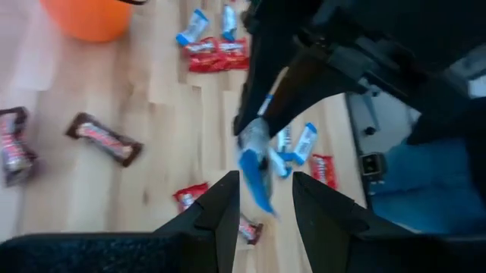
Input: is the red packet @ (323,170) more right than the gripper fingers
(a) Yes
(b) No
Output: a
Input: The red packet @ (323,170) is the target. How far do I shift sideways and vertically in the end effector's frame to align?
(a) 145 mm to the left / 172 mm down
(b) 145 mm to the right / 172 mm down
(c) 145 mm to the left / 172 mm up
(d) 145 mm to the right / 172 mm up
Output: b
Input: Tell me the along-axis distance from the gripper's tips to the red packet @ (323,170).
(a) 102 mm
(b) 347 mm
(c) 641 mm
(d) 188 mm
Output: b
